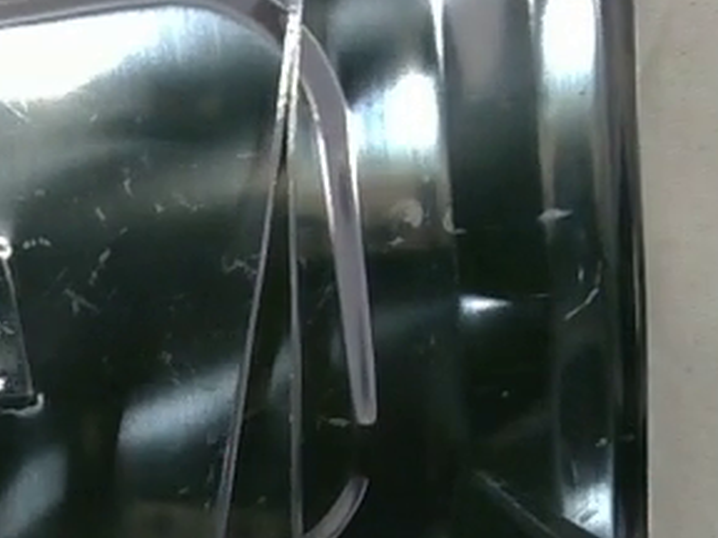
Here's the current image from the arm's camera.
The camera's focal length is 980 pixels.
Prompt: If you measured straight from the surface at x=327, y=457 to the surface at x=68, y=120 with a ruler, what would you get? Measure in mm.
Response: 61 millimeters.

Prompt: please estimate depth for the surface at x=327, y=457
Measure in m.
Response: 0.145 meters.

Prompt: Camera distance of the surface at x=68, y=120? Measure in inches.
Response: 5.4 inches.

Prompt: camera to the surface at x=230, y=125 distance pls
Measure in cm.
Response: 13.7 centimeters.

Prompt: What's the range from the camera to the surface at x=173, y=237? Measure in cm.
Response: 14.0 centimeters.

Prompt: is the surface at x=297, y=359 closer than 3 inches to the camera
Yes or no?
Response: No.

